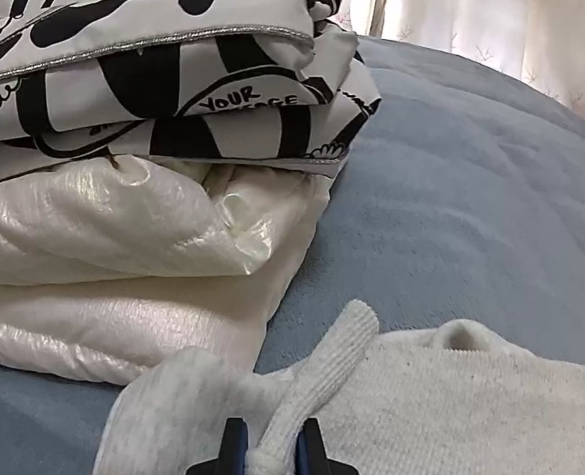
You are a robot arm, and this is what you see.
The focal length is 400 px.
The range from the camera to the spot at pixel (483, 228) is 30 cm.
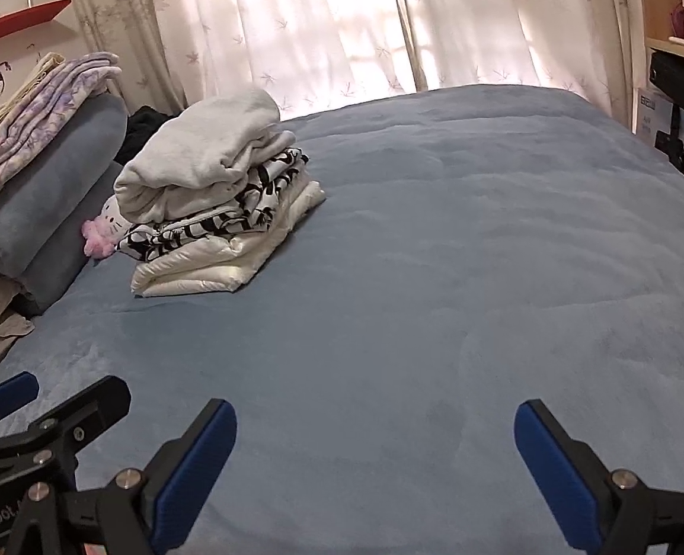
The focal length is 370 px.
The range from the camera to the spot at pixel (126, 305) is 62 cm.
